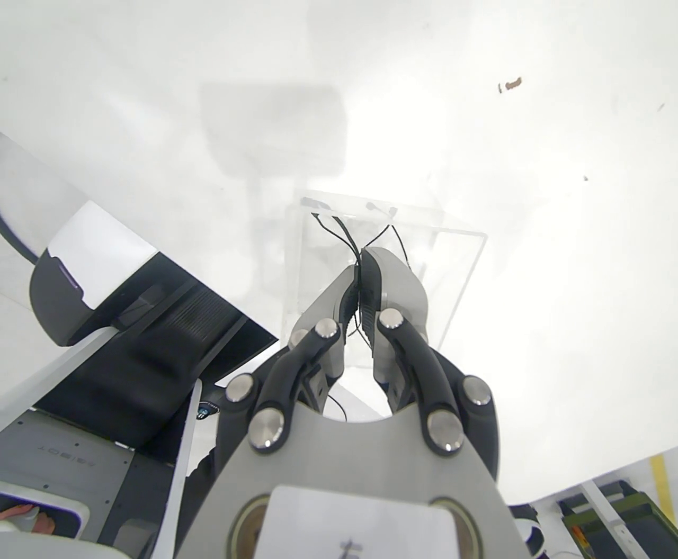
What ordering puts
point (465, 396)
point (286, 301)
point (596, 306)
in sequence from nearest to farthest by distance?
point (465, 396) < point (286, 301) < point (596, 306)

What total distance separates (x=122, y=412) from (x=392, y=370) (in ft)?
1.94

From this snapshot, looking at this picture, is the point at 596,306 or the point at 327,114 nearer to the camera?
the point at 327,114

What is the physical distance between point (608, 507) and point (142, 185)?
236.9 centimetres

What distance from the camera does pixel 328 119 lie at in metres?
0.12

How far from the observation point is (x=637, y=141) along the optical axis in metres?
0.14

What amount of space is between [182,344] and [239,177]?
51.6 centimetres

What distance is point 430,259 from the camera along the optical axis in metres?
0.16

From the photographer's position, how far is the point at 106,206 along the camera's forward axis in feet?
0.42

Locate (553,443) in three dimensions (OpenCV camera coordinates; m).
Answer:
(0.235, 0.220, 0.286)

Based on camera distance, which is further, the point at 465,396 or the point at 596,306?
the point at 596,306

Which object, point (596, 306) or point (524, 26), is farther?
point (596, 306)

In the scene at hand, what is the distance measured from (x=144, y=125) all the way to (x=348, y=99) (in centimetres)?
10.1

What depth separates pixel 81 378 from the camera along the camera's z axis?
38.9cm

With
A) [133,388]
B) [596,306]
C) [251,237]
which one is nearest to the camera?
[251,237]

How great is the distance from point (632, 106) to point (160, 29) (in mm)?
241

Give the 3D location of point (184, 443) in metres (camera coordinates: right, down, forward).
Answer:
(-0.274, 0.285, 0.369)

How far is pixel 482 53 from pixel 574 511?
9.613 ft

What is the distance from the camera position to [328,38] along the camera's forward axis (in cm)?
10.8

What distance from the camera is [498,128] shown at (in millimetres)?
130

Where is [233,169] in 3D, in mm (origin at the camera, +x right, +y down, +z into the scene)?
(-68, -50, 128)

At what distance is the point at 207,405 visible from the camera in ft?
2.01

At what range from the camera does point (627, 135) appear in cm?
13.7
